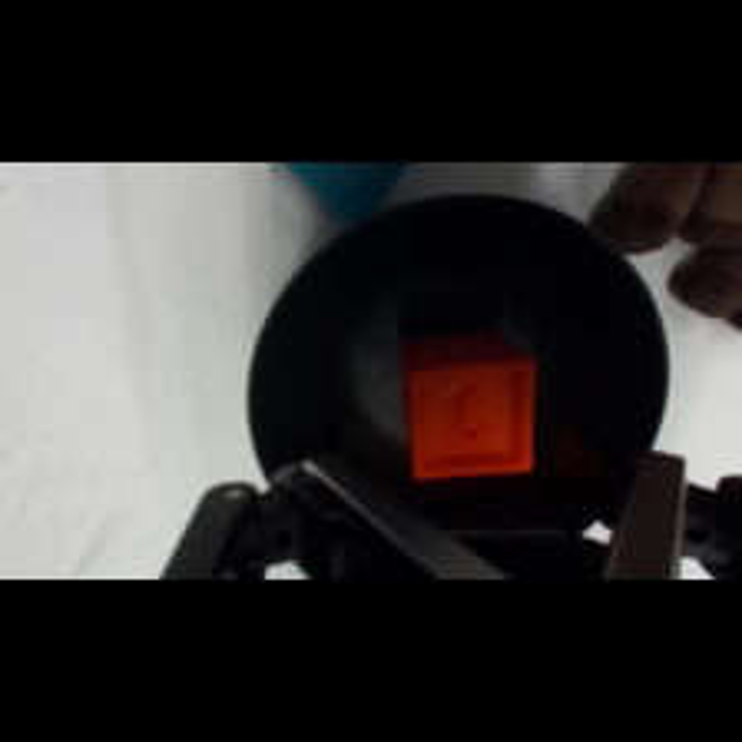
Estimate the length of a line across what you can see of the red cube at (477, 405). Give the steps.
Real span ≈ 5.8 cm
Edges: (405, 405), (534, 405)
Span in pixels = 534 - 405 = 129 px
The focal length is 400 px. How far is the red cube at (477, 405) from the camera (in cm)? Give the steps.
Distance from the camera = focal length * real span / span in pixels = 400 * 5.8 / 129 = 18.0 cm
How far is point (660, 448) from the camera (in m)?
0.248
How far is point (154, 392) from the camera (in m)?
0.226
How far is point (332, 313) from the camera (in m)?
0.199
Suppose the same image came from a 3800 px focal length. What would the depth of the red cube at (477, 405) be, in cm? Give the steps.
Distance from the camera = focal length * real span / span in pixels = 3800 * 5.8 / 129 = 170.9 cm
